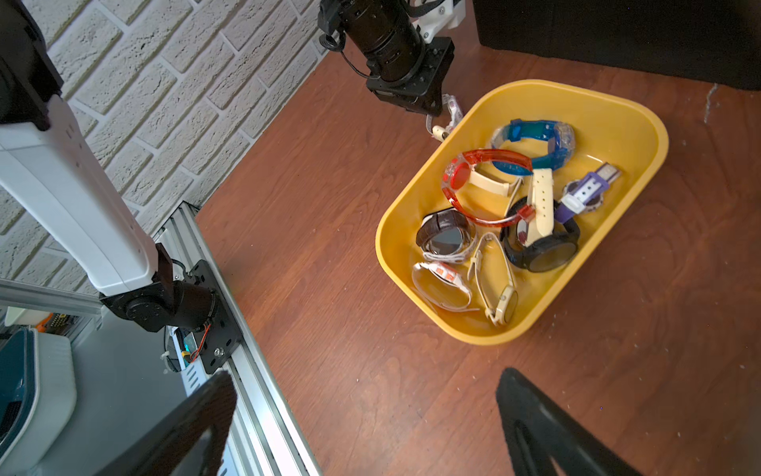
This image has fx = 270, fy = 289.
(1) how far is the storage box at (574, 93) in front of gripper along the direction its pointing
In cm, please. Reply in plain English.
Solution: Along where the gripper points, the separation between its tips and the storage box at (574, 93) is 22.1 cm.
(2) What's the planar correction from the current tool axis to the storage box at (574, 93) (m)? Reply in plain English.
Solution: The sideways and vertical offset from the gripper's axis to the storage box at (574, 93) is 0.192 m to the right and 0.087 m up.
